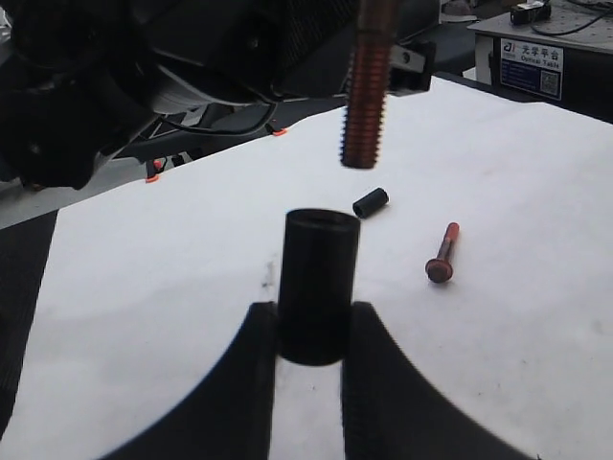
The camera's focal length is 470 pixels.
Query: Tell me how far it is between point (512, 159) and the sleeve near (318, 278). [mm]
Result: About 442 mm.
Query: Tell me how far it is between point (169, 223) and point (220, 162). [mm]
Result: About 150 mm.
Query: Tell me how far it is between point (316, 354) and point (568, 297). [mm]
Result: About 278 mm.
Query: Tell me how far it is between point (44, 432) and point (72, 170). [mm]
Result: About 210 mm.
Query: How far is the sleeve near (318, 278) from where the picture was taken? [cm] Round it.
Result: About 10 cm.
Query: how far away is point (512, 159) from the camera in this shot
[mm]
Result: About 489 mm.
